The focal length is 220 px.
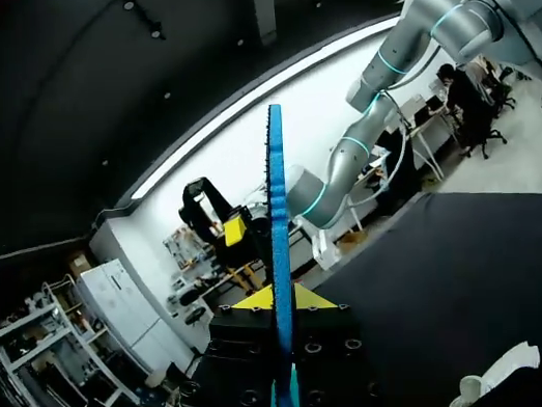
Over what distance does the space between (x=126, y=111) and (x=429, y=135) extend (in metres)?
4.755

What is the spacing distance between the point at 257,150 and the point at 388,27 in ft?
11.533

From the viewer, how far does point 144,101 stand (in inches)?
94.87

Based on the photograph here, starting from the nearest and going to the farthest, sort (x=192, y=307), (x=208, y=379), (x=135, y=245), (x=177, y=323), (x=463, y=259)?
(x=208, y=379), (x=463, y=259), (x=192, y=307), (x=177, y=323), (x=135, y=245)

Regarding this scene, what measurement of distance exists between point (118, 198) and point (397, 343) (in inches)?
151.41

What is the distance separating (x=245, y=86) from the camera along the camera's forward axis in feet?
8.953

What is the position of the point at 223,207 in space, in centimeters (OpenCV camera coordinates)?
(-50.1, 3.8, 226.8)

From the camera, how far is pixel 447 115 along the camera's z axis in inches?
87.99

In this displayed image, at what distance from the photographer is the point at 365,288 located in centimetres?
60.8

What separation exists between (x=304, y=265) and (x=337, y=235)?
2.200 feet

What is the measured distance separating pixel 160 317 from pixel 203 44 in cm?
382.2

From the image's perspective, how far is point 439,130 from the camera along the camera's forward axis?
9.605 ft

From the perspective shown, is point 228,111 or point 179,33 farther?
point 228,111

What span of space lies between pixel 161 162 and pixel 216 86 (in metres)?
1.340

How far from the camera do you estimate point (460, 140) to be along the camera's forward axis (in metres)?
2.257

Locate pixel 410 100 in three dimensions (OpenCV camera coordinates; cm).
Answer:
(235.3, -176.7, 286.6)

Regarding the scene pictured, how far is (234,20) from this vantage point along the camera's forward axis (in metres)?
2.087

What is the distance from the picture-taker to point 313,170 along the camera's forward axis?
3.124 m

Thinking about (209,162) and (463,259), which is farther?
(209,162)

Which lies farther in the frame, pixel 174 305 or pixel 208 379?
pixel 174 305

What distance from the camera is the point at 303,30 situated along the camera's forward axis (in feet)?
8.763

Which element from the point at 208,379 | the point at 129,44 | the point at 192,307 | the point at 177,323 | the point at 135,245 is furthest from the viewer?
the point at 135,245

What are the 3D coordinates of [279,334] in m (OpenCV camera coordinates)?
(0.003, 0.053, 0.078)
